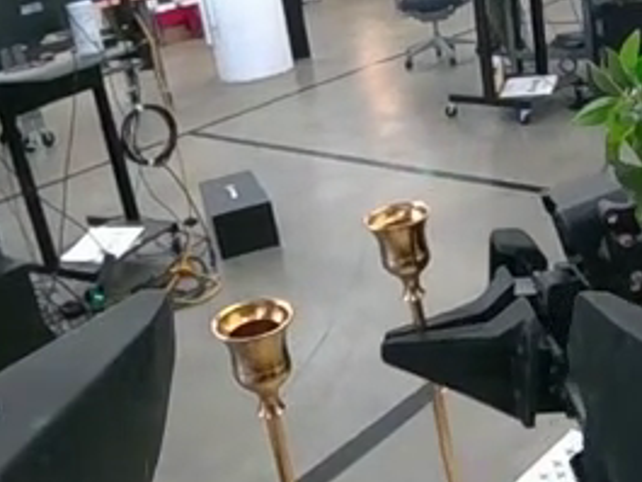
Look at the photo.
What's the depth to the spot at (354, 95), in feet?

Approximately 18.4 ft

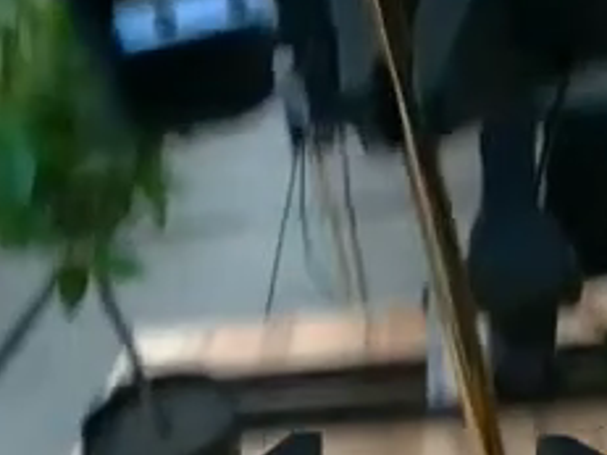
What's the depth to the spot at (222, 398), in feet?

Approximately 2.1 ft

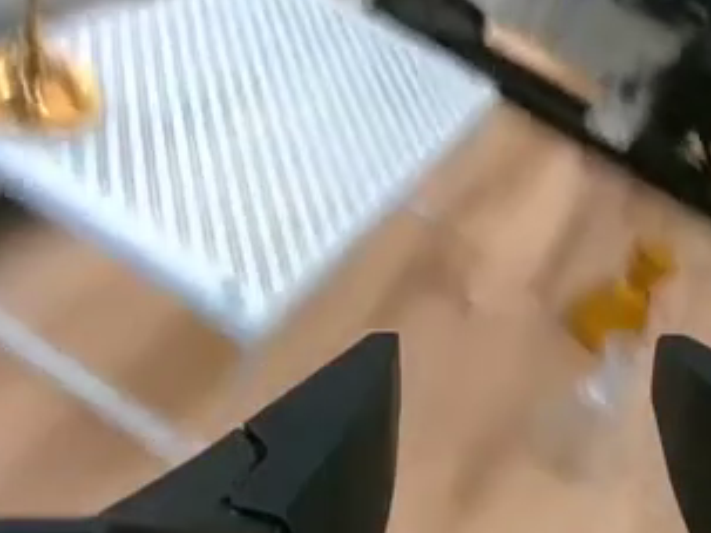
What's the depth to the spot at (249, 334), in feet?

Approximately 1.1 ft

